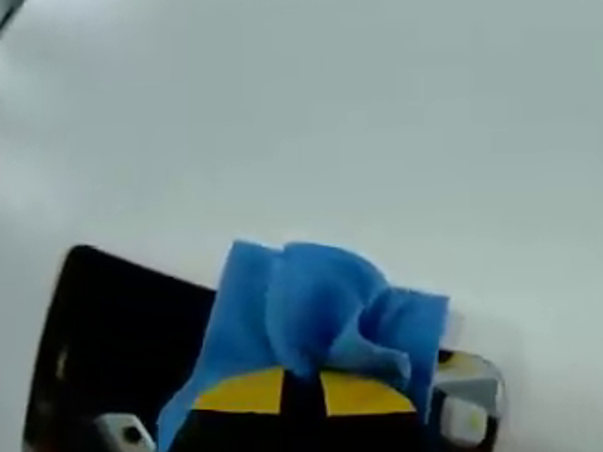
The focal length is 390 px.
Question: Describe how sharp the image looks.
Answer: Soft and somewhat blurry

Question: Estimate the real-world distance between point column 417, row 95 and the cloth seen at column 308, row 309. Use centimeters.
Answer: 11

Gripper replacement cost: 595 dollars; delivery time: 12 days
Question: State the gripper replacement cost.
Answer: 595 dollars

Question: Does point column 220, row 89 appear closer to the camera than the cloth seen at column 308, row 309 in this picture? True or false?
Answer: False

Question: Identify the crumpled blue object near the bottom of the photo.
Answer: It is a piece of blue cloth.

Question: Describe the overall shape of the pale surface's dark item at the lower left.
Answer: Roughly rectangular with a rounded corner

